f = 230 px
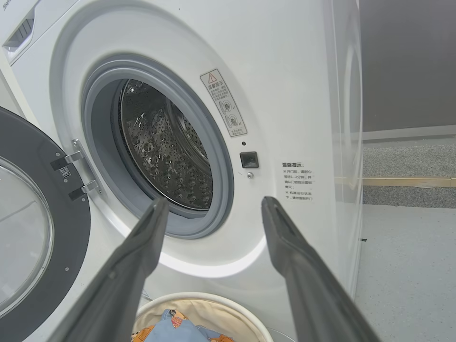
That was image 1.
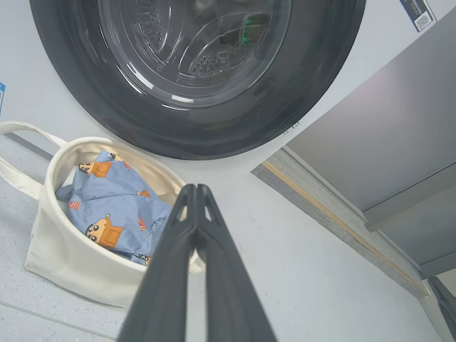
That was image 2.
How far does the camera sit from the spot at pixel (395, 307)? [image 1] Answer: Around 56.2 centimeters.
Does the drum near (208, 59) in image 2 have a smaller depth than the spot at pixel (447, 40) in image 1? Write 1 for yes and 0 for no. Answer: 1
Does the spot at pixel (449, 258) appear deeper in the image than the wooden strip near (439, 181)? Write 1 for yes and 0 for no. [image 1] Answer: 0
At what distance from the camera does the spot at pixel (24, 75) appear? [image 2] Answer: Around 41.5 centimeters.
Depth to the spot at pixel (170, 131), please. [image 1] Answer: Around 76.8 centimeters.
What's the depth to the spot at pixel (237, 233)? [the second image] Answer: Around 92.7 centimeters.
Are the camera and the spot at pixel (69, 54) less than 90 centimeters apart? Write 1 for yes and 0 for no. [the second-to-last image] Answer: 1
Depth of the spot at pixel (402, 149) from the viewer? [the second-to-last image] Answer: Around 95.5 centimeters.
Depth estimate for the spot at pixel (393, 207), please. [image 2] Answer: Around 176.1 centimeters.
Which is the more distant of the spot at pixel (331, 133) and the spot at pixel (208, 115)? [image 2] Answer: The spot at pixel (331, 133).
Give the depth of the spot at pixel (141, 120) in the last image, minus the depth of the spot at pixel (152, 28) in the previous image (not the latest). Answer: 15.4 centimeters.
